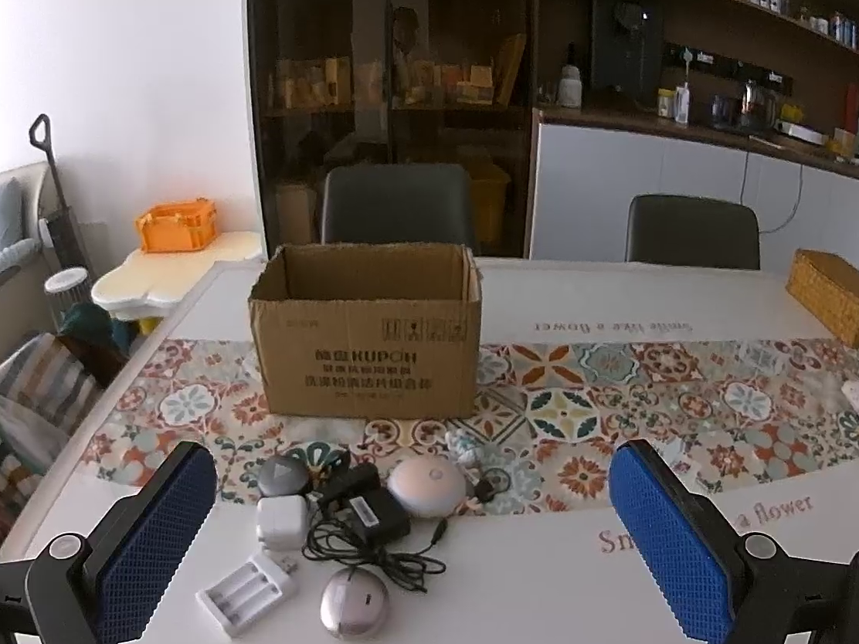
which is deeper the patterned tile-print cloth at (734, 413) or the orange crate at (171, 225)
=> orange crate
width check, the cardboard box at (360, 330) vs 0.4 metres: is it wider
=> no
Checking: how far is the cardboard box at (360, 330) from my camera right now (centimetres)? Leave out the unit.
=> 45.9
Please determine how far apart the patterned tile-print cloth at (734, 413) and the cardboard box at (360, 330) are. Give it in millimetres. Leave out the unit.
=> 478
